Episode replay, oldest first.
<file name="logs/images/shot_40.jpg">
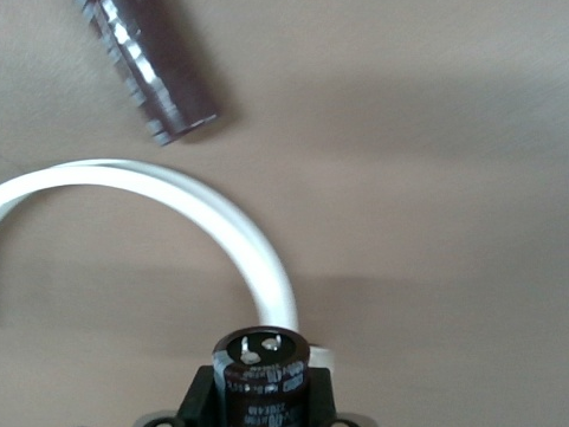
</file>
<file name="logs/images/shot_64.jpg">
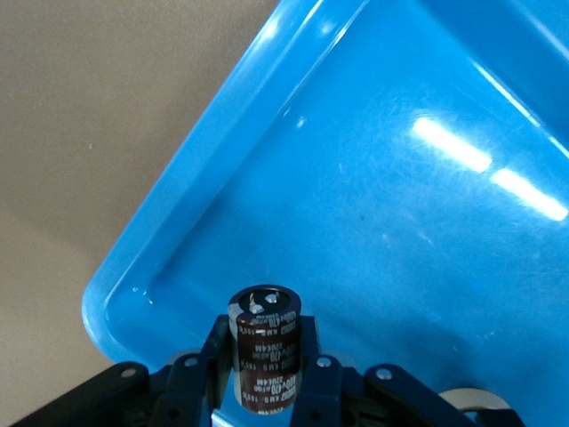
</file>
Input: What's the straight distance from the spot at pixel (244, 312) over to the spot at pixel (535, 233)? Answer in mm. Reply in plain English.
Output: The segment joining the spot at pixel (244, 312) and the spot at pixel (535, 233) has a length of 153 mm.
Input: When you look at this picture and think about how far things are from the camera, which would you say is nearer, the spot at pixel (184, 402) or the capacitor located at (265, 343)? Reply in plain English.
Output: Between the spot at pixel (184, 402) and the capacitor located at (265, 343), the one more in the foreground is the spot at pixel (184, 402).
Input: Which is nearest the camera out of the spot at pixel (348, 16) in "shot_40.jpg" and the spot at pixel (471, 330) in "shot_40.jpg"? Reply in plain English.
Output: Depth-wise, of the spot at pixel (348, 16) in "shot_40.jpg" and the spot at pixel (471, 330) in "shot_40.jpg", the nearer is the spot at pixel (348, 16) in "shot_40.jpg".
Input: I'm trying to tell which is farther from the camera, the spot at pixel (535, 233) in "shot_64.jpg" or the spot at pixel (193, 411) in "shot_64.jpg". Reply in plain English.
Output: Between the spot at pixel (535, 233) in "shot_64.jpg" and the spot at pixel (193, 411) in "shot_64.jpg", the greater distance from the camera belongs to the spot at pixel (535, 233) in "shot_64.jpg".
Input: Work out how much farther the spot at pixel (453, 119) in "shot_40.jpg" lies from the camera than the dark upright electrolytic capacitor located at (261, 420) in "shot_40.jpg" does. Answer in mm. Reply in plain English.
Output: The camera's distance to the spot at pixel (453, 119) in "shot_40.jpg" is greater than its distance to the dark upright electrolytic capacitor located at (261, 420) in "shot_40.jpg" by 62 mm.
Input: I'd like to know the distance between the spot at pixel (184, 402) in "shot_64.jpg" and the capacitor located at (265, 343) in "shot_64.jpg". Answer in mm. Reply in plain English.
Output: A string stretched from the spot at pixel (184, 402) in "shot_64.jpg" to the capacitor located at (265, 343) in "shot_64.jpg" would measure 47 mm.
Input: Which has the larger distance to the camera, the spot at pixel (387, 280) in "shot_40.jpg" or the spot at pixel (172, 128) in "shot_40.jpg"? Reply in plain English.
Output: As for the spot at pixel (387, 280) in "shot_40.jpg" and the spot at pixel (172, 128) in "shot_40.jpg", the farther away is the spot at pixel (387, 280) in "shot_40.jpg".
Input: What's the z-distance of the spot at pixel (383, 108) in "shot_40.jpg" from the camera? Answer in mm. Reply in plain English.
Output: The distance between the lens and the spot at pixel (383, 108) in "shot_40.jpg" is 193 mm.
